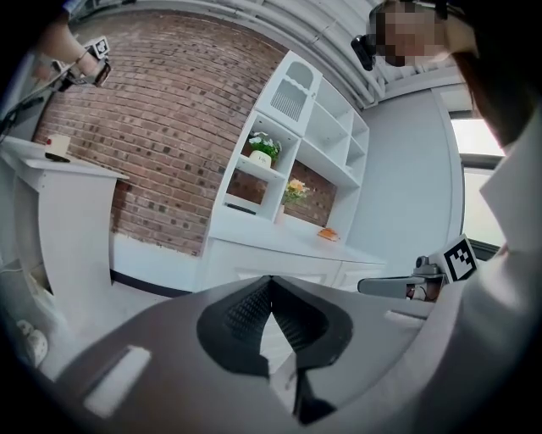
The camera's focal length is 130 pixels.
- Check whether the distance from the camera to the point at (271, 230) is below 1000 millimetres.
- yes
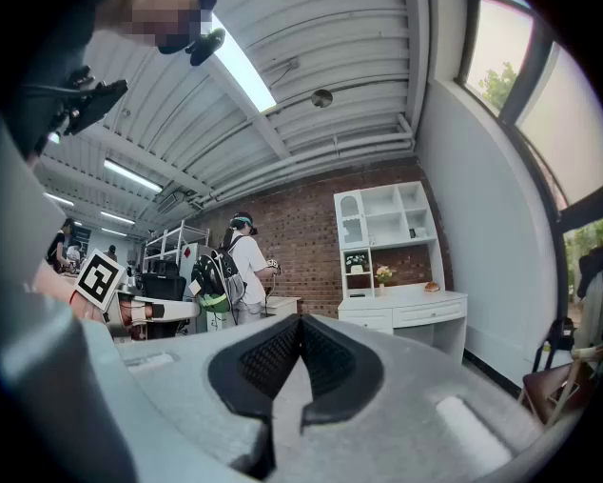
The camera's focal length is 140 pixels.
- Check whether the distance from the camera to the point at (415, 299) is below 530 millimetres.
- no
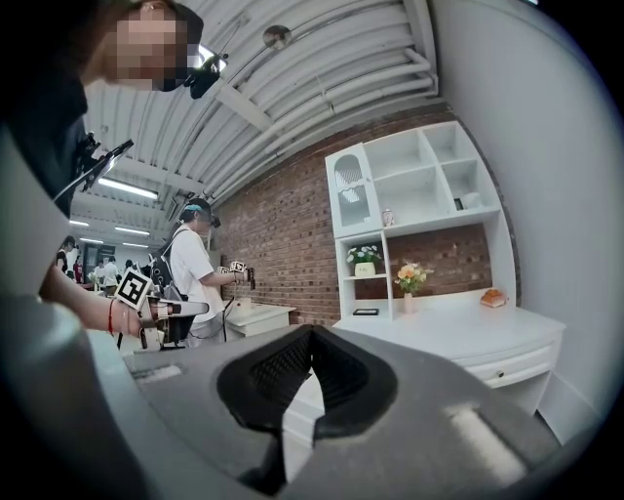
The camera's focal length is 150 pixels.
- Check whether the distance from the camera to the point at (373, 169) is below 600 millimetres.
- no
